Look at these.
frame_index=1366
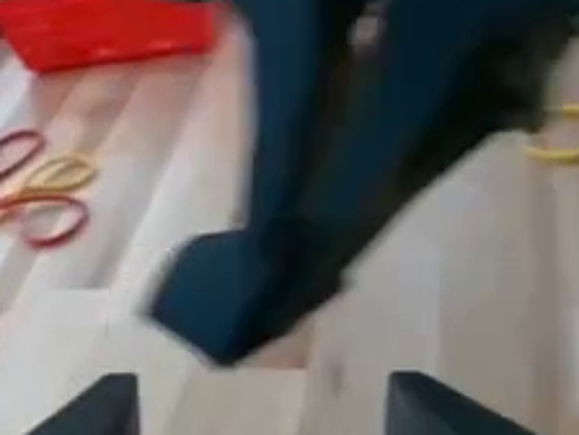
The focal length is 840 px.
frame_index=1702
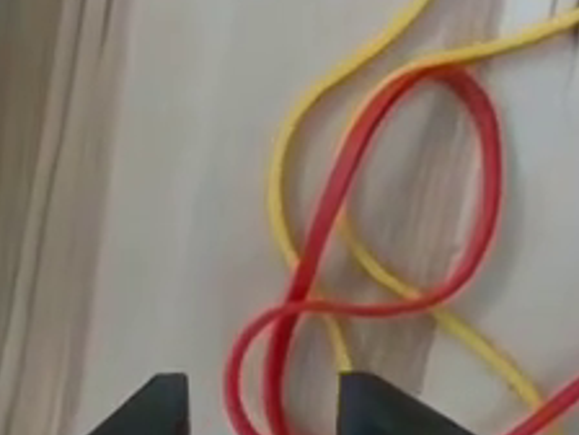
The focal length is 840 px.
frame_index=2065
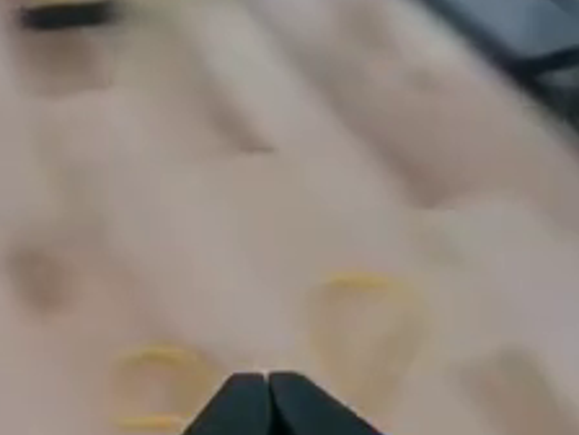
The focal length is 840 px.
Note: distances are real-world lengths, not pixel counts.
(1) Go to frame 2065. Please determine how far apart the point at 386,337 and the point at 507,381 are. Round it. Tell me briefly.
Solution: 0.04 meters
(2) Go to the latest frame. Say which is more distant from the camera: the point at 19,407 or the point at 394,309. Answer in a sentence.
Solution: The point at 394,309, it's more distant.
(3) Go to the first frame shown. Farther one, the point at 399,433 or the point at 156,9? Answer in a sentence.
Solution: The point at 156,9 is further away.
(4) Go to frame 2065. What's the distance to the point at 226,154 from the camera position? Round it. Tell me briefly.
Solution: Depth: 0.36 meters.
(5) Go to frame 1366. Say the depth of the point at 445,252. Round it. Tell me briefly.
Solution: 0.33 meters from the camera.
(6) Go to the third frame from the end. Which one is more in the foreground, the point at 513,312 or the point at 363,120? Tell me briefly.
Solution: The point at 363,120, it seems.
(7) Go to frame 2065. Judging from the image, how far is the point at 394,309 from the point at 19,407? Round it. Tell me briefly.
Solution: Around 0.14 meters, point to point.
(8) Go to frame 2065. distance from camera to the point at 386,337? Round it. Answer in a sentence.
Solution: That's 0.30 meters.
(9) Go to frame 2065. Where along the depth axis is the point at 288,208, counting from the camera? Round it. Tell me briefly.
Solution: Depth: 0.34 meters.
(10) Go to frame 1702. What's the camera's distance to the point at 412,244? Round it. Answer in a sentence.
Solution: It's roughly 0.14 meters from the lens.
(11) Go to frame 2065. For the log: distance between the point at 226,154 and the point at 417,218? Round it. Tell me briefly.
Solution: About 0.08 meters apart.
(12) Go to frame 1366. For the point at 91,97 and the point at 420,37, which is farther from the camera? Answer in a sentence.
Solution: The farther one is the point at 91,97.
